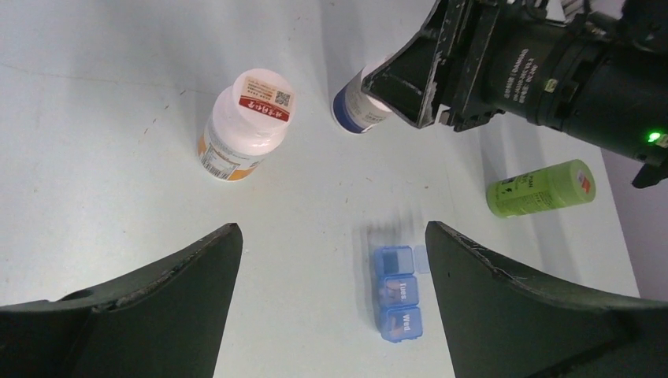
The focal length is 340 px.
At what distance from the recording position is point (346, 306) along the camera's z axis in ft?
1.02

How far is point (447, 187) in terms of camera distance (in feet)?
1.36

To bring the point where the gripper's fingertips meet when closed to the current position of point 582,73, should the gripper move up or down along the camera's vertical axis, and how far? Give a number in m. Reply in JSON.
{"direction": "up", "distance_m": 0.081}

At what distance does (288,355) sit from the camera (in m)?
0.28

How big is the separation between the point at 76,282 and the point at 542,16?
13.86 inches

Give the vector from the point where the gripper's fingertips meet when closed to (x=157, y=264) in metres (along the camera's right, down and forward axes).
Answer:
(-0.050, 0.003, -0.052)

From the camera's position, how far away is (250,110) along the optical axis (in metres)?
0.20

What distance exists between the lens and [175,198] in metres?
0.26

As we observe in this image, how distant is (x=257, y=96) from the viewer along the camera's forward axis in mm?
199

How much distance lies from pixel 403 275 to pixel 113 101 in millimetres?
284

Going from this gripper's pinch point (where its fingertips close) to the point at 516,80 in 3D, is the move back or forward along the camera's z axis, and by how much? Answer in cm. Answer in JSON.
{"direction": "forward", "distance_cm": 5.3}

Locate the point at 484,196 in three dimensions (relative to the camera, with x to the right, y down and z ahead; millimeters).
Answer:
(195, 9, 444)

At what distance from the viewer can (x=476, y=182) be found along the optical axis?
0.44 meters

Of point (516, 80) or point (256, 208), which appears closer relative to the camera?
point (516, 80)

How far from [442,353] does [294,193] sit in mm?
227

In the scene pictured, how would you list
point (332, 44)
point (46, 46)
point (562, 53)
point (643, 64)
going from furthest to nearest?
point (332, 44)
point (46, 46)
point (562, 53)
point (643, 64)

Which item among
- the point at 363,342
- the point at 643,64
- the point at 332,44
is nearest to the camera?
the point at 643,64

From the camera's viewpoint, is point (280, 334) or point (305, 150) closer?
point (280, 334)

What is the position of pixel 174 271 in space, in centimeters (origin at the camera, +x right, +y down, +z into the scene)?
(-4.4, 2.2, 9.1)

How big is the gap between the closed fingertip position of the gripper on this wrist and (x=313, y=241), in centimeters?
16.4

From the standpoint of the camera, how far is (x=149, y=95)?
0.884 ft

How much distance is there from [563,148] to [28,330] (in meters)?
0.69

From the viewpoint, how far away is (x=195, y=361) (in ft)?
0.33

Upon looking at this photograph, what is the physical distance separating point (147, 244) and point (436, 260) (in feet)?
0.69

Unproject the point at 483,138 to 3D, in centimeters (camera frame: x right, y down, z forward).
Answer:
(20.5, -7.0, 47.1)

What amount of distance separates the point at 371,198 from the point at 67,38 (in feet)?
0.94

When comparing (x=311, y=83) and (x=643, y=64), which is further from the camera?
(x=311, y=83)
